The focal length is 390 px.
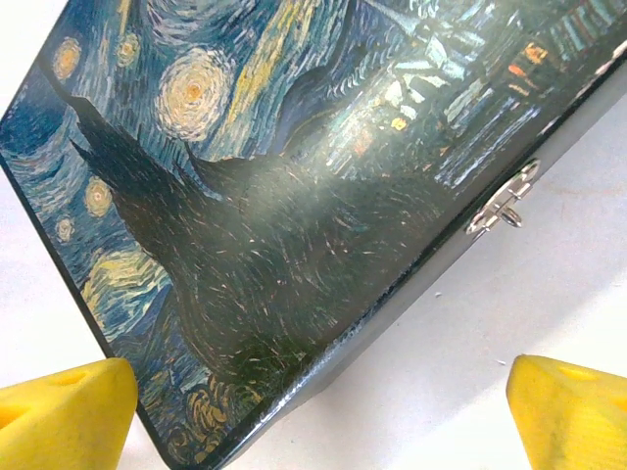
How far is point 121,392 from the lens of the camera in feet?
0.29

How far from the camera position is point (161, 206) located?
12.7 centimetres

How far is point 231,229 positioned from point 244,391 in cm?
4.6

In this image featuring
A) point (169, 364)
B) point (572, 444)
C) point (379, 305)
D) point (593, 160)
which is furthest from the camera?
point (593, 160)

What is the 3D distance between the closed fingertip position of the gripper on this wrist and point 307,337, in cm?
1.1

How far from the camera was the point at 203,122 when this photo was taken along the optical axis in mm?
121

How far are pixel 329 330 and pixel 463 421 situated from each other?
3.96 inches

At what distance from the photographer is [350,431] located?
0.18 m

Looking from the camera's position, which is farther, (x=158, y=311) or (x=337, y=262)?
(x=158, y=311)

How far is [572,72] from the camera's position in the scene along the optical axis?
0.264 feet

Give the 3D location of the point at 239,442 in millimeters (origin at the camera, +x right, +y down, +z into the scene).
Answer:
(-21, 58, 106)

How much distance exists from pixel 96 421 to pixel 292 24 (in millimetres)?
111

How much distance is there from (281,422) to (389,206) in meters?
0.15

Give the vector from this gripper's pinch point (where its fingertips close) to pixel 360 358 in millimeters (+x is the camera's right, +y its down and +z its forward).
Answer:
(20, 25, 88)

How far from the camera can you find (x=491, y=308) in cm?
15.9

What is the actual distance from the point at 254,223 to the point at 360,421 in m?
0.12

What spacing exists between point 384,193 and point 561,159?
0.333 ft

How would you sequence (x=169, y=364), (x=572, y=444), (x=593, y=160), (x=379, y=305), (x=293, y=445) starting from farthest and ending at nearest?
1. (x=293, y=445)
2. (x=593, y=160)
3. (x=169, y=364)
4. (x=379, y=305)
5. (x=572, y=444)

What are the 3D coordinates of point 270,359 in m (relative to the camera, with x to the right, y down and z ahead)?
(-0.012, 0.035, 0.105)

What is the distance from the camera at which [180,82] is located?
126 mm

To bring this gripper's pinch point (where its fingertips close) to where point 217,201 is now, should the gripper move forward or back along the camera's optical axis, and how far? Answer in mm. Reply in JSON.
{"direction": "forward", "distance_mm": 24}

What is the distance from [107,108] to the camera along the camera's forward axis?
0.463ft

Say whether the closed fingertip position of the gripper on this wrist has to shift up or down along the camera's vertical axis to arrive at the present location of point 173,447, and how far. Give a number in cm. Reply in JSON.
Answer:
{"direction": "down", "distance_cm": 3.0}

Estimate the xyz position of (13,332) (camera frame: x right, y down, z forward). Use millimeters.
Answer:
(-240, 79, 303)

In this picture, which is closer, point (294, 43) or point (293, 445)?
point (294, 43)

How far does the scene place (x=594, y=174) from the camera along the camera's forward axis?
148mm
